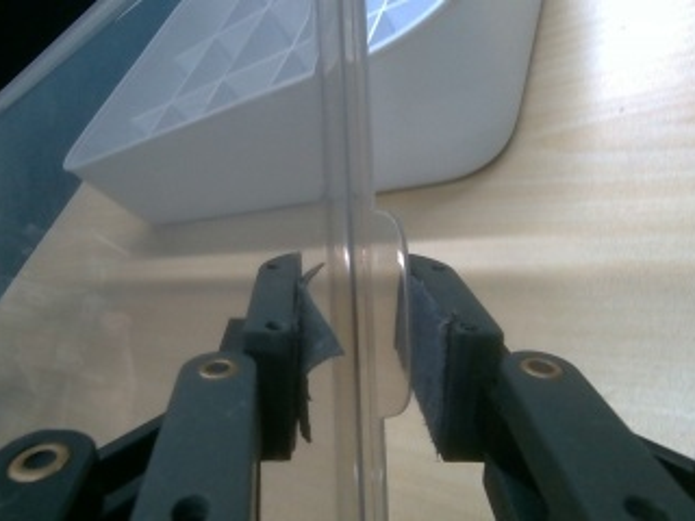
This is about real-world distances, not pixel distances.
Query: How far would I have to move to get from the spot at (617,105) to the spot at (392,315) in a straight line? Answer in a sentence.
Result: The distance from the spot at (617,105) to the spot at (392,315) is 6.9 inches.
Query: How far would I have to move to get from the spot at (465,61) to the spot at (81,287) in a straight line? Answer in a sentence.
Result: The distance from the spot at (465,61) to the spot at (81,287) is 8.1 inches.
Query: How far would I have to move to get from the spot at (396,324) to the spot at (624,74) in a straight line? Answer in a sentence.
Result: The distance from the spot at (396,324) to the spot at (624,74) is 7.5 inches.
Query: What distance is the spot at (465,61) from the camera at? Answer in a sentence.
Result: In camera coordinates, the spot at (465,61) has a depth of 7.2 inches.
